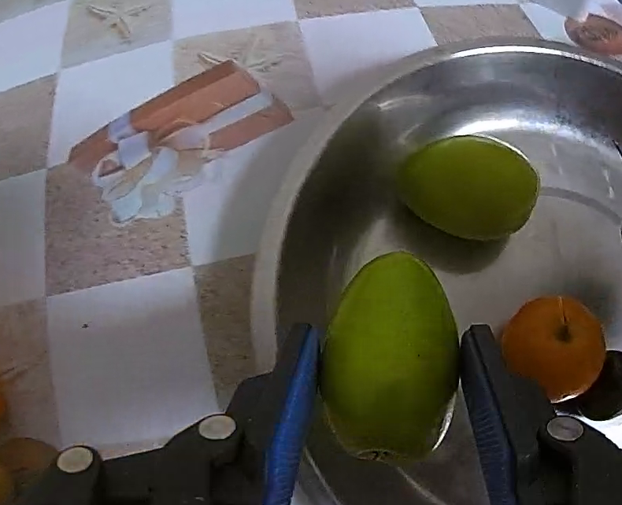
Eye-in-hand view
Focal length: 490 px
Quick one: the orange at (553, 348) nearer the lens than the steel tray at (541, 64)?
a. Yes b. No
a.

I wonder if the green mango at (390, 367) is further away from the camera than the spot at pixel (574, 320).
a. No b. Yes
a.

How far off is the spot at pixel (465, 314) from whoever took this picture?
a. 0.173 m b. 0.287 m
a.

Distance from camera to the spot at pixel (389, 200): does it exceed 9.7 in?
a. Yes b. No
b.

